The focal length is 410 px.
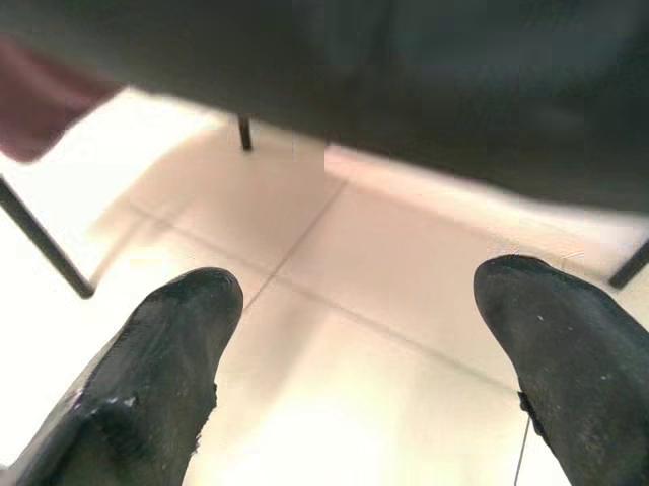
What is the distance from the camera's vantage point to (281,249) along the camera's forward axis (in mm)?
864

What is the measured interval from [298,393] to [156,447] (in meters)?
0.642

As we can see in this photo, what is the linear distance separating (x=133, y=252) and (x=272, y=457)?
48.5cm

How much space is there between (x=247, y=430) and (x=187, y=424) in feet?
2.016

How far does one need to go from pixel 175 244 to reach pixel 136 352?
0.834 meters

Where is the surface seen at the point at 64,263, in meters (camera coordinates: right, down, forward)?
(-0.473, 0.046, 0.745)

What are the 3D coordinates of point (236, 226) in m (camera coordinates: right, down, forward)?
(-0.190, -0.027, 0.895)

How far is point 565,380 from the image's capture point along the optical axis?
0.069 metres

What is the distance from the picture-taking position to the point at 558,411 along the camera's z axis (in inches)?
2.78

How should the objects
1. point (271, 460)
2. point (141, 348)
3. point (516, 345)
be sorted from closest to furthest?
point (141, 348) < point (516, 345) < point (271, 460)

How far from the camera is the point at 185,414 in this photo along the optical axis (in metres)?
0.070

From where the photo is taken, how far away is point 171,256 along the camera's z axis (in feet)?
2.724

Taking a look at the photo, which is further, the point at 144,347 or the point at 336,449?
the point at 336,449

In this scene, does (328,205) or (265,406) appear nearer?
(265,406)

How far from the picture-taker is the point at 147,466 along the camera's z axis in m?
0.062

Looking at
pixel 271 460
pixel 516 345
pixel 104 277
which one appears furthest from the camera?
pixel 104 277

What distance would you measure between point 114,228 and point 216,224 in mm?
213

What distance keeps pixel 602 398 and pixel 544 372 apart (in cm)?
1.3

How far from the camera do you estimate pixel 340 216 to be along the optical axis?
93.5 cm

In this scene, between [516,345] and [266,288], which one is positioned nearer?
[516,345]

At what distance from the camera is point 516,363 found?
86mm

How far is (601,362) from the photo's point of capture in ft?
0.206

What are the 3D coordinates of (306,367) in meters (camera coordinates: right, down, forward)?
(-0.029, 0.219, 0.698)
